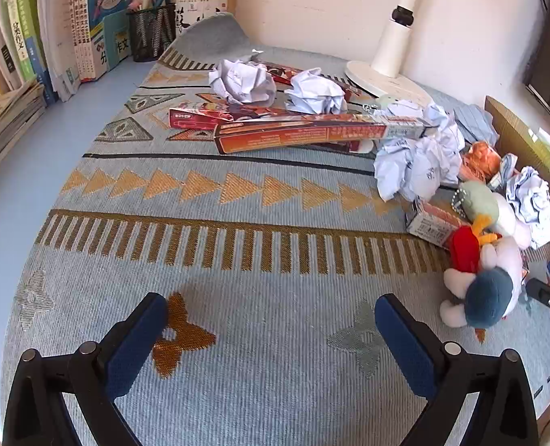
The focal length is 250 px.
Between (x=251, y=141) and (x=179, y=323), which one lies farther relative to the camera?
(x=251, y=141)

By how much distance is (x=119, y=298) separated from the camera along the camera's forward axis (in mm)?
108

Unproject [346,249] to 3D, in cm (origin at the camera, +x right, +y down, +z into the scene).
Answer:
(4.3, 1.6, 14.5)

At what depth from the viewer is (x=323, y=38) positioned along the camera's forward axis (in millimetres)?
350

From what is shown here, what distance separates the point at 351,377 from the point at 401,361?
3.7cm

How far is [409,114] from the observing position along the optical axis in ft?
0.58

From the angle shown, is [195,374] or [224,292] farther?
[224,292]

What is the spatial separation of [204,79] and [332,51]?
0.26 metres

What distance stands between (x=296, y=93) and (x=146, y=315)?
206mm

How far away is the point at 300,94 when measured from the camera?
0.642 feet

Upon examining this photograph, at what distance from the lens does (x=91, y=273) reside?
11.2 cm

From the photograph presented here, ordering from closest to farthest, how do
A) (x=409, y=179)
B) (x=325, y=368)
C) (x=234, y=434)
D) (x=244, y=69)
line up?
(x=234, y=434), (x=325, y=368), (x=409, y=179), (x=244, y=69)

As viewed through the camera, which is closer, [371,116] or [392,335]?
[392,335]

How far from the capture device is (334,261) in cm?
14.0

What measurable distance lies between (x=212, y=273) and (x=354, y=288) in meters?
0.08

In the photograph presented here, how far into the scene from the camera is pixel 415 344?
0.07m

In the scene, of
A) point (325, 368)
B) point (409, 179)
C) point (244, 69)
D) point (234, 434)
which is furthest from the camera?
point (244, 69)

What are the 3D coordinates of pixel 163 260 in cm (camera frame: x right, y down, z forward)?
(-6.1, 2.1, 12.5)

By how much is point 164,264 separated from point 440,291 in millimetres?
173

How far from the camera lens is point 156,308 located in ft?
0.31

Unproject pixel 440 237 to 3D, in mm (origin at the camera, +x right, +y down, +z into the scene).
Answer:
(120, 11, 152)

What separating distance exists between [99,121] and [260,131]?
18.0 centimetres

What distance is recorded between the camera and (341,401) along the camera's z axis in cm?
9.5
